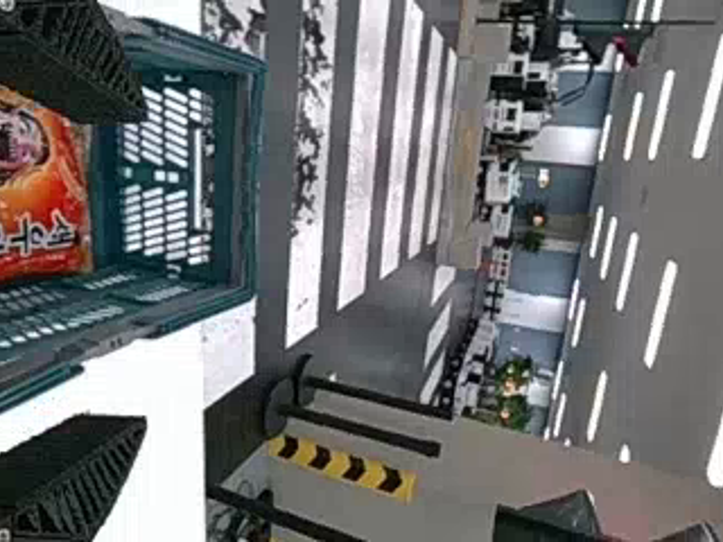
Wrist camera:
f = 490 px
what depth is pixel (68, 152) at
Measure in meters. Reply in plain English.
It's about 0.36 m away.
Please verify whether the lens is less than 11 m from pixel (593, 441). (Y/N)
Y
what depth is pixel (362, 233) at
Measure in meters. Reply in plain English.
3.57 m from the camera.
Report the depth value at pixel (324, 129). Measure in meters. Reply in plain English.
Roughly 2.67 m from the viewpoint.
Camera distance of pixel (624, 143)? Measure in meters. Reply in plain English.
It's roughly 9.85 m from the lens.
How far away from the viewer does pixel (281, 500) sit? Measure in meters. Reply in plain English.
Estimated at 2.64 m.
